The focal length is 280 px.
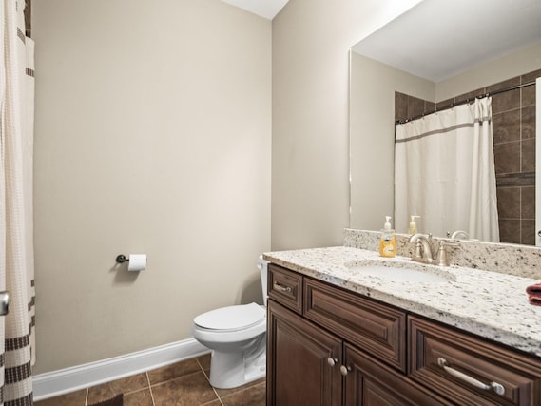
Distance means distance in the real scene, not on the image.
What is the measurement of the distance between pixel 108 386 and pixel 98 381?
9 centimetres

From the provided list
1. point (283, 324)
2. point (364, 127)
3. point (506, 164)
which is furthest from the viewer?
point (364, 127)

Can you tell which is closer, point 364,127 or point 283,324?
point 283,324

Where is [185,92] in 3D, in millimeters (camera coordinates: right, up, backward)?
(-628, 825, -2098)

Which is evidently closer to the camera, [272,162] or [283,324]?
[283,324]

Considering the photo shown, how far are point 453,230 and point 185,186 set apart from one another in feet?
5.64

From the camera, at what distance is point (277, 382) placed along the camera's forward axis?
4.18 feet

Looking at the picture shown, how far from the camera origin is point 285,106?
2.27 m

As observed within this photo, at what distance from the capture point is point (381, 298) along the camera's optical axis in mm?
787

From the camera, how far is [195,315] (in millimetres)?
2144

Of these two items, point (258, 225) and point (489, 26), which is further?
point (258, 225)

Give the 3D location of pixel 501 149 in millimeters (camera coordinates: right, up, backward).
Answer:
(882, 203, -1023)

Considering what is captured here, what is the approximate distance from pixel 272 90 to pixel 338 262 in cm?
181

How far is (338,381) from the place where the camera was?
0.93 m

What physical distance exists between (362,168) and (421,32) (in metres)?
0.72

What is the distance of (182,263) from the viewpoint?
2.09m

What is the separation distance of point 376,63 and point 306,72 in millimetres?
619

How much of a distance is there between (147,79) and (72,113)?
525 millimetres

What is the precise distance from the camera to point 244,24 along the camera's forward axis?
92.4 inches

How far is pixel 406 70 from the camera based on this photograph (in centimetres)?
141

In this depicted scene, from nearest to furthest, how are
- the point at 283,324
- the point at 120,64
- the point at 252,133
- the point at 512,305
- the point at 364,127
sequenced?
the point at 512,305, the point at 283,324, the point at 364,127, the point at 120,64, the point at 252,133

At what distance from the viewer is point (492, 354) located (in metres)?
0.55

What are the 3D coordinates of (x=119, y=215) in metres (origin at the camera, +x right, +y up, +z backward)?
(-1.01, -0.08, -1.90)
